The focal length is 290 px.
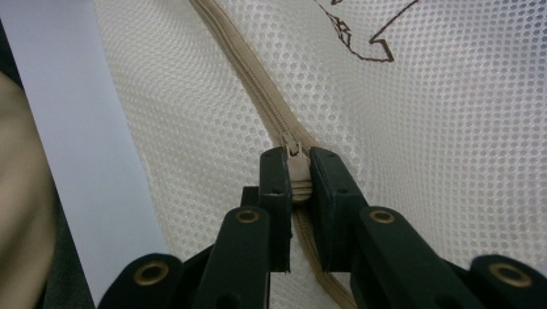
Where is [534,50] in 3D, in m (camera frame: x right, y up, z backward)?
(0.133, 0.053, -0.145)

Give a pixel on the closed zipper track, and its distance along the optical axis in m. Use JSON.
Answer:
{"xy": [251, 75], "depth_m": 0.108}

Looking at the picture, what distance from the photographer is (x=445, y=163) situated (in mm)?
142

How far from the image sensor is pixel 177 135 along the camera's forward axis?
11.9 centimetres

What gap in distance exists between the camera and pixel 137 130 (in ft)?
0.436

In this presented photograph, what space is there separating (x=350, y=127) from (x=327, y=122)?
0.024m

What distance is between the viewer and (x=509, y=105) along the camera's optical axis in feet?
0.469

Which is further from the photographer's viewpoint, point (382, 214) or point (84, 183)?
point (84, 183)

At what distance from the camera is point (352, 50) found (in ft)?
0.537

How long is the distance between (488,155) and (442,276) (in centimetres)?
11.8

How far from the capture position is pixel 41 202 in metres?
0.206

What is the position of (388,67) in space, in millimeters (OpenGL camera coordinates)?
(65, 49, -160)

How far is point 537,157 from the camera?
133 millimetres

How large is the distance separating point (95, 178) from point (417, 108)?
0.190 meters

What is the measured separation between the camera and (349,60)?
157mm

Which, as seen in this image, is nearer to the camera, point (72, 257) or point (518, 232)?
point (518, 232)

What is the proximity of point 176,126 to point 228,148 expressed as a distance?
3.1 centimetres

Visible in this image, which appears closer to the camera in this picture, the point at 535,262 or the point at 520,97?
the point at 535,262
